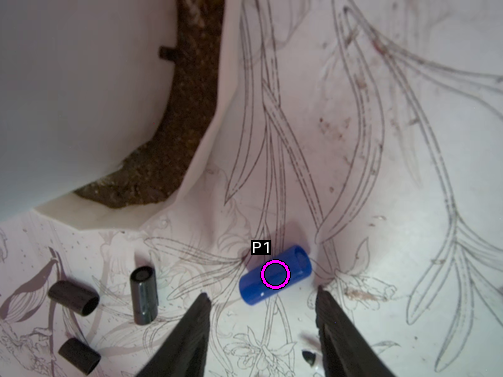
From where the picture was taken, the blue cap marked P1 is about 95 mm away.
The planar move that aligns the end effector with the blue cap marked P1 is 7 mm right and 11 mm up.
